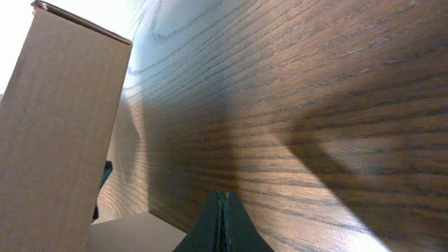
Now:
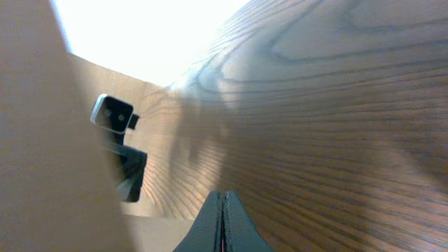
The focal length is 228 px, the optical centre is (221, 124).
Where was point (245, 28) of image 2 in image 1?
[134, 17]
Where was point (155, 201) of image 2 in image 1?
[115, 210]
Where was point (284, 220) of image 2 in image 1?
[191, 184]
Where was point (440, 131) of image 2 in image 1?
[254, 64]
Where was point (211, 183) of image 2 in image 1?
[145, 175]
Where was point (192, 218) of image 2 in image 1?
[140, 211]
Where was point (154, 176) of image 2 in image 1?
[109, 187]
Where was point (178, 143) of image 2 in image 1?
[117, 147]
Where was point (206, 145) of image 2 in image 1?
[134, 140]
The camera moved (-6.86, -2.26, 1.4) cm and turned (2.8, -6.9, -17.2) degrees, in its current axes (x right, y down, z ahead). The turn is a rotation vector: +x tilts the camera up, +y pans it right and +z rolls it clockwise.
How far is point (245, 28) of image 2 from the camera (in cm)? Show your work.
In image 1: (134, 17)
Lens distortion: small
With the camera's turn undone = (134, 17) rotated by (-2.8, 6.9, 17.2) degrees = (197, 17)
Shift in x = 197 - 245 = -48 px
Pixels from centre = 197 - 221 = -24 px
Depth = (focal length * move right - pixels from centre * move ahead) / shift = (228 * (-6.86) - (-24) * 1.4) / (-48) = (-1564.08 - (-33.6)) / (-48) = -1530.48 / (-48) = 31.9 cm
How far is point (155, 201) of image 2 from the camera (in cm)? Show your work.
In image 1: (115, 210)
Lens distortion: small
With the camera's turn undone = (115, 210) rotated by (-2.8, 6.9, 17.2) degrees = (124, 188)
Shift in x = 124 - 155 = -31 px
Pixels from centre = 124 - 221 = -97 px
Depth = (focal length * move right - pixels from centre * move ahead) / shift = (228 * (-6.86) - (-97) * 1.4) / (-31) = (-1564.08 - (-135.8)) / (-31) = -1428.28 / (-31) = 46.1 cm
